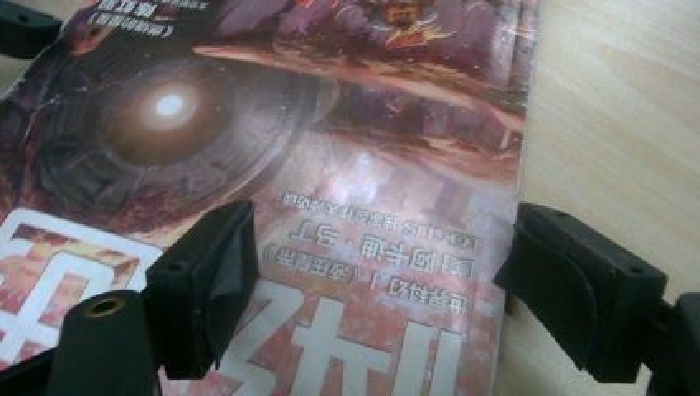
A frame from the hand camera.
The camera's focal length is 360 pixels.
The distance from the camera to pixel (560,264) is 6.9 cm.
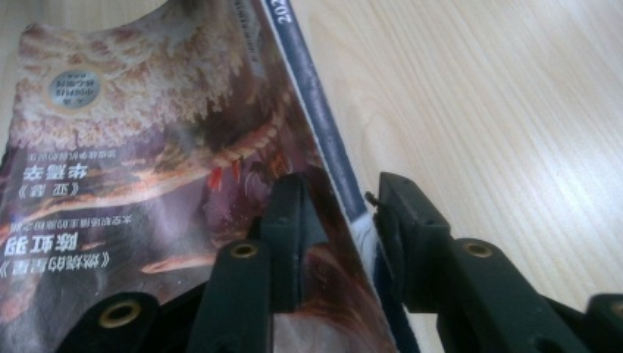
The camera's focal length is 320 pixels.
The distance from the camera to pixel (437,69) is 22.8 cm.
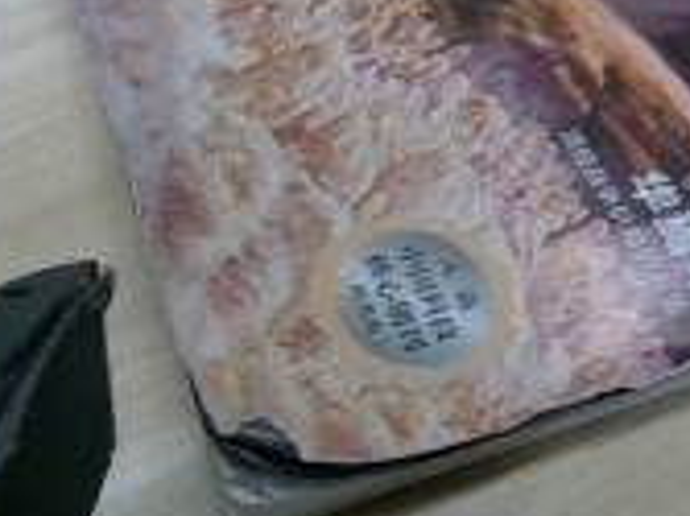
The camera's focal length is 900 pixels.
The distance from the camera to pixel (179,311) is 13.4 cm.
